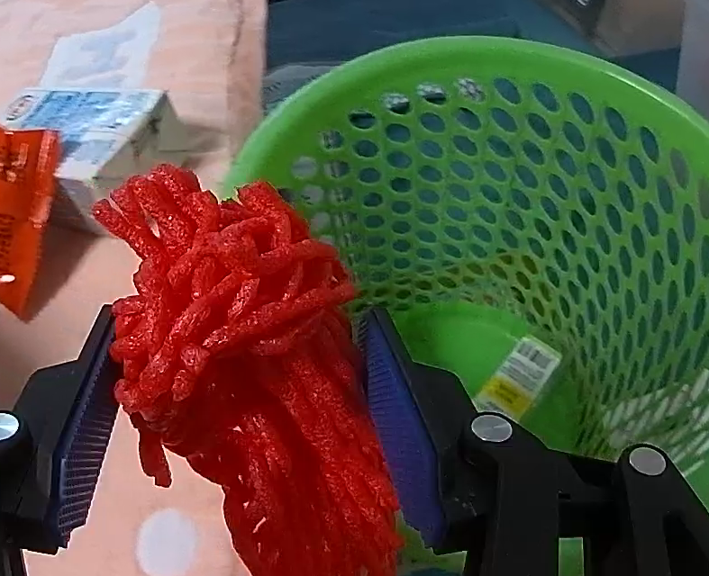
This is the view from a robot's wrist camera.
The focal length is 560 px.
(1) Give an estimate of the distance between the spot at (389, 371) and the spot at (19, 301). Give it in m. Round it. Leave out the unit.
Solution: 0.19
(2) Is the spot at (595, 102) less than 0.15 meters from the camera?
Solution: Nope
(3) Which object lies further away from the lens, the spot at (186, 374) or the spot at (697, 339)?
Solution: spot at (697, 339)
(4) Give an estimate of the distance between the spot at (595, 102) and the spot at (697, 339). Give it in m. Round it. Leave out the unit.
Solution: 0.14
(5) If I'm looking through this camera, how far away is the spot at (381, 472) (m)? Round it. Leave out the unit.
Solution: 0.11
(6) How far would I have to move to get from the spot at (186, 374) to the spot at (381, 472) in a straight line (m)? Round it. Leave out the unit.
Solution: 0.05
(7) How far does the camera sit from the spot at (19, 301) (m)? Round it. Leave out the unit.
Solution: 0.21
